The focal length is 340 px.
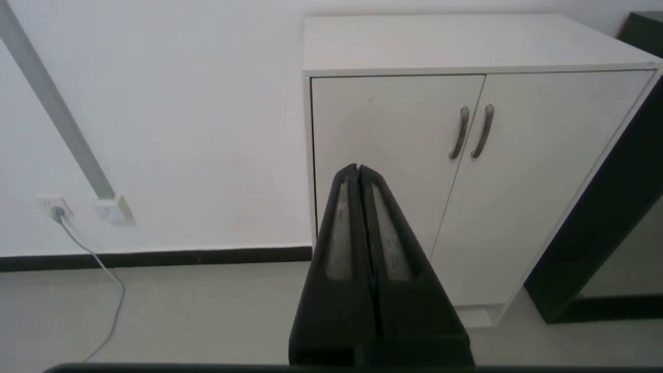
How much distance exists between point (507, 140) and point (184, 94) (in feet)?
2.059

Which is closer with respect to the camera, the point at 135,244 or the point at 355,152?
the point at 355,152

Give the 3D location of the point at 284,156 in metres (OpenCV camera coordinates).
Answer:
(-0.110, -0.084, 0.838)

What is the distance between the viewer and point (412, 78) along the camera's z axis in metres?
0.442

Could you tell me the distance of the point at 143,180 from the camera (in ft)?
2.847

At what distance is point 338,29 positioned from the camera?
564 millimetres

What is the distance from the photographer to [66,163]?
2.705 feet

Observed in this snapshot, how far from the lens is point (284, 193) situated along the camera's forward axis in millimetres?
917

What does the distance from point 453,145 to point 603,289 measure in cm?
71.6

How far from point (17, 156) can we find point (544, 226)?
118.0cm

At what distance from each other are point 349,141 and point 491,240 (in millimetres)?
388

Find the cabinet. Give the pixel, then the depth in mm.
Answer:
(394, 135), 496 mm

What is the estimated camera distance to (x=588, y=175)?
0.572 meters

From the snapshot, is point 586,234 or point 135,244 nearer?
point 586,234

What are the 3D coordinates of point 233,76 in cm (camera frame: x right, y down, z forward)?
(-19.8, -23.8, 70.4)

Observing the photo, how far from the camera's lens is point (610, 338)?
0.938m

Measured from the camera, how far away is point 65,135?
757 millimetres

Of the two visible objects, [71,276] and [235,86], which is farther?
[71,276]
